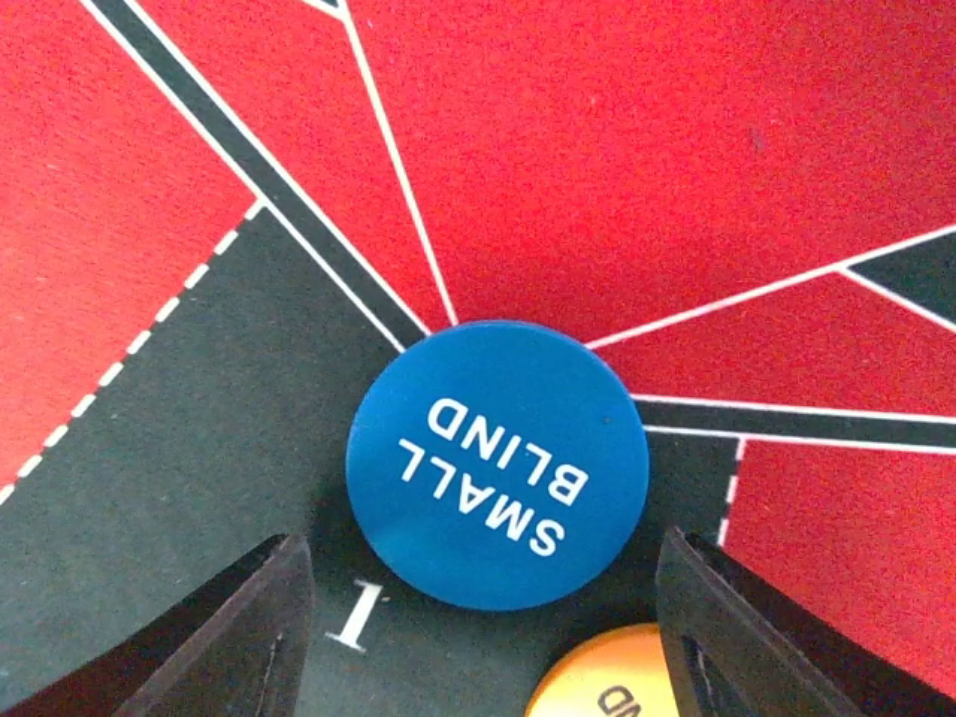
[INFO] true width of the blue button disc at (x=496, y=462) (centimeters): 4.8
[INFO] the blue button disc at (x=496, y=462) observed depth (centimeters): 9.3
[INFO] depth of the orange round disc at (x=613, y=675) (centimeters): 9.9
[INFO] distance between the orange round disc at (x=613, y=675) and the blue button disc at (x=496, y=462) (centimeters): 4.3
